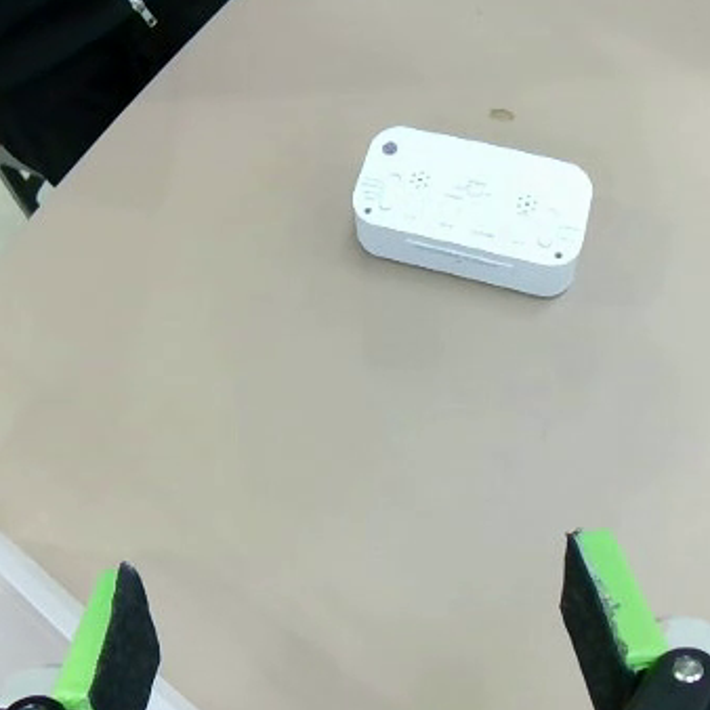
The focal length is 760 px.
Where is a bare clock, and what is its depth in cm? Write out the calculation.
Location: (471, 211)
Opposite edges: (355, 181), (585, 238)
Apparent size = √((585 − 355)² + (238 − 181)²) = 237 px
True size ≈ 13.8 cm
Distance = focal length × true size ÷ apparent size = 760 × 13.8 ÷ 237 = 44.3 cm
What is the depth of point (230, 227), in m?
0.497
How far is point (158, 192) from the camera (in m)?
0.515
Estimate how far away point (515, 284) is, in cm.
44.1
